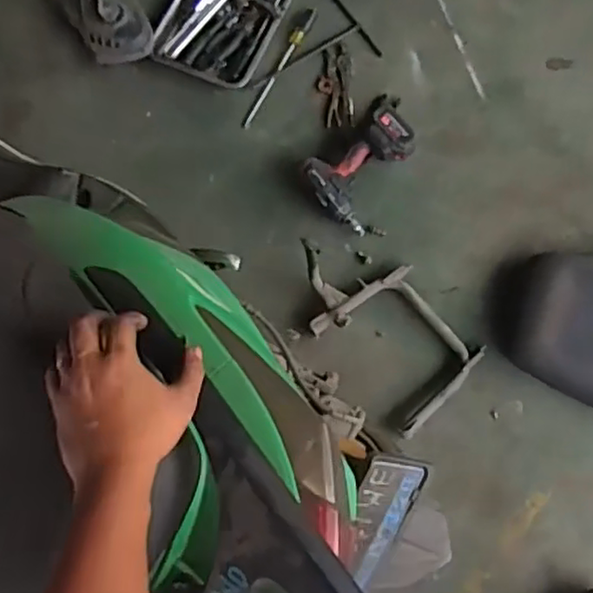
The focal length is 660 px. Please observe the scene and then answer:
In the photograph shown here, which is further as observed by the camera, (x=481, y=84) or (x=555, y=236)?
(x=481, y=84)

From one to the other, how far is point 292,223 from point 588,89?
716mm

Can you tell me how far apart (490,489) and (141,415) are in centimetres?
91.4

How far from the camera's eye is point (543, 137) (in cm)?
145.2

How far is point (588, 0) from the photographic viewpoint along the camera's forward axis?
1.468 m

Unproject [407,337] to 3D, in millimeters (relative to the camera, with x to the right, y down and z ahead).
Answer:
(236, 87, 1360)

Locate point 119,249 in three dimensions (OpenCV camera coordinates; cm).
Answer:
(-19.1, -5.0, 76.2)

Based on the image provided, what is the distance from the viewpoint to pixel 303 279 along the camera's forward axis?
1.389 m

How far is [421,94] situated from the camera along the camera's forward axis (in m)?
1.520

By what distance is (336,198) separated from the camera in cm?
141.0

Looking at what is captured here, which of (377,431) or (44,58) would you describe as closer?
(377,431)

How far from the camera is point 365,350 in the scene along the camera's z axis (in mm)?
1361

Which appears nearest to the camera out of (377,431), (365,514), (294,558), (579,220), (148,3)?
(294,558)

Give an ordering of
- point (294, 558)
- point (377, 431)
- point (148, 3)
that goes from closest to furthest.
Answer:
point (294, 558)
point (377, 431)
point (148, 3)

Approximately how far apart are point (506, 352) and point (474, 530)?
0.359 meters

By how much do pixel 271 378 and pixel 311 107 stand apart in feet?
3.393

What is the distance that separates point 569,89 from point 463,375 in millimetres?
681

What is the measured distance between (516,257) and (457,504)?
0.539 metres

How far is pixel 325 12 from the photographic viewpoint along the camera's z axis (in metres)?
1.588

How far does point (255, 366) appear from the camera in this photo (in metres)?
0.656

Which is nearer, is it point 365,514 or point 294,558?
point 294,558

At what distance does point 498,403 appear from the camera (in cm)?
129.7

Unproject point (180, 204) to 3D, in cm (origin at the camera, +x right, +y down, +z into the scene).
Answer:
(-24.2, -19.5, 146.9)
